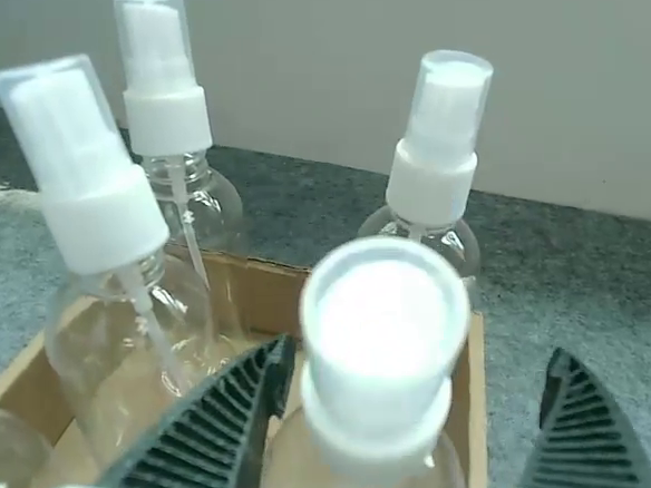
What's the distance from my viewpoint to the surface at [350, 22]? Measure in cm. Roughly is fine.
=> Around 30 cm.
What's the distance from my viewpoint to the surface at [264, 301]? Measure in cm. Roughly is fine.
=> Around 22 cm.
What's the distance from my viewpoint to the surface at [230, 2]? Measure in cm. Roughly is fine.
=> Around 31 cm.
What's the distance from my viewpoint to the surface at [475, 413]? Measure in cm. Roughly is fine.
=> Around 16 cm.
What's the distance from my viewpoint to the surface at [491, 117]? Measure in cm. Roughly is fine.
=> Around 32 cm.
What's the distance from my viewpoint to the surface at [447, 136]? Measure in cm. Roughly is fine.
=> Around 12 cm.
